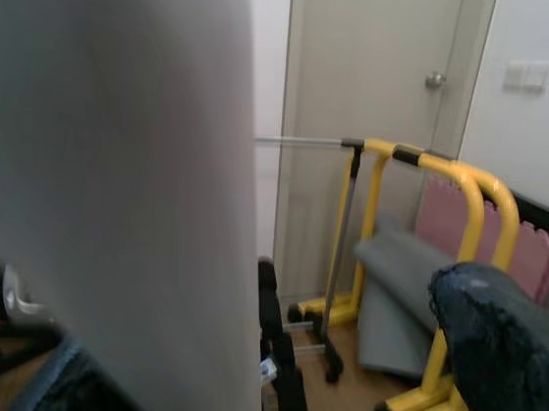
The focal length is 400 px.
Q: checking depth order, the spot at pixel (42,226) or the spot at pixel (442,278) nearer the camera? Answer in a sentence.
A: The nearer one is the spot at pixel (42,226).
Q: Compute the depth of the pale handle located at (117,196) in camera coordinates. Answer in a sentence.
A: The camera is 6.7 cm from the pale handle located at (117,196).
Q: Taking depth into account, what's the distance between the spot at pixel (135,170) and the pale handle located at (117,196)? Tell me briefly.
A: Around 0.6 cm.
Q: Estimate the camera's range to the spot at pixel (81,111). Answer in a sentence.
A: It's 8.3 cm away.
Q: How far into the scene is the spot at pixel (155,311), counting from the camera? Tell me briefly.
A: About 6.2 cm.
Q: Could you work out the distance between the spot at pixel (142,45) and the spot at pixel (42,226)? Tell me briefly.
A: Approximately 3.8 cm.
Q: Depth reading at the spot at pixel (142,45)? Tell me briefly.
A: 7.6 cm.
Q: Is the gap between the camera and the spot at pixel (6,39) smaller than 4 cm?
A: nope
